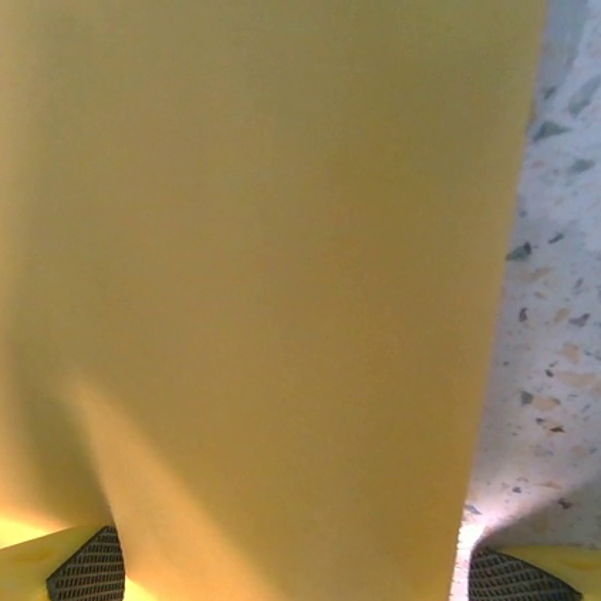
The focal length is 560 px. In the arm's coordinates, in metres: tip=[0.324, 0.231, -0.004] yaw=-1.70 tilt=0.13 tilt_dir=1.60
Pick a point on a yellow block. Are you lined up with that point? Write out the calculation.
Yellow block: at (178, 245)
Where the gripper would land: (310, 553)
Error right in the picture ~ -0.016 m
Error up in the picture ~ 0.052 m
Picture right, in the arm's axes = (cos(yaw), sin(yaw)) = (cos(-1.70), sin(-1.70)) = (-0.129, -0.992)
Picture up, in the arm's axes = (-sin(yaw), cos(yaw)) = (0.992, -0.129)
Move = error right * picture right + error up * picture up = -0.016 * (-0.129, -0.992) + 0.052 * (0.992, -0.129) = (0.054, 0.009) m
New position = tip + move = (0.324, 0.231) + (0.054, 0.009) = (0.378, 0.240) m
Distance to move = sqrt(0.054**2 + 0.009**2) = 0.055 m
Lined up (within 0.02 m)? 0.055 >= 0.02, so no
